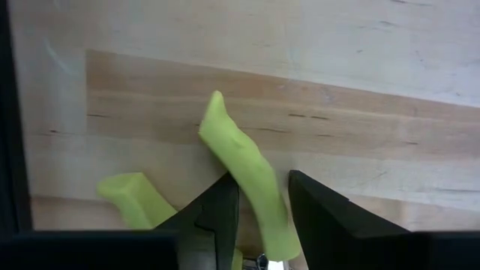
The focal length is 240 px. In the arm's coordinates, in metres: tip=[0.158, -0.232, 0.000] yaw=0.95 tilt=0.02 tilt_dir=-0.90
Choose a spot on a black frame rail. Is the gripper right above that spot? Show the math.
Black frame rail: at (6, 112)
Spot straight below the gripper: (264, 179)
Offset right in the picture ≈ -0.108 m
Offset up in the picture ≈ 0.031 m
Picture right, in the arm's axes = (cos(yaw), sin(yaw)) = (cos(0.95), sin(0.95)) = (0.582, 0.813)
Picture up, in the arm's axes = (-sin(yaw), cos(yaw)) = (-0.813, 0.582)
Move = offset right * picture right + offset up * picture up = -0.108 * (0.582, 0.813) + 0.031 * (-0.813, 0.582) = (-0.088, -0.070) m
Goal = tip + move = (0.158, -0.232) + (-0.088, -0.070) = (0.070, -0.302) m
Distance to move = sqrt((-0.088)^2 + (-0.070)^2) = 0.112 m
Lined up (within 0.02 m)? 0.112 >= 0.02, so no
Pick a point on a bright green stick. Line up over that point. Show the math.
Bright green stick: at (240, 150)
Spot straight below the gripper: (264, 179)
Offset right in the picture ≈ -0.011 m
Offset up in the picture ≈ 0.018 m
Picture right, in the arm's axes = (cos(yaw), sin(yaw)) = (cos(0.95), sin(0.95)) = (0.582, 0.813)
Picture up, in the arm's axes = (-sin(yaw), cos(yaw)) = (-0.813, 0.582)
Move = offset right * picture right + offset up * picture up = -0.011 * (0.582, 0.813) + 0.018 * (-0.813, 0.582) = (-0.021, 0.002) m
Goal = tip + move = (0.158, -0.232) + (-0.021, 0.002) = (0.137, -0.230) m
Distance to move = sqrt((-0.021)^2 + 0.002^2) = 0.021 m
Already lined up (within 0.02 m)? 0.021 >= 0.02, so no
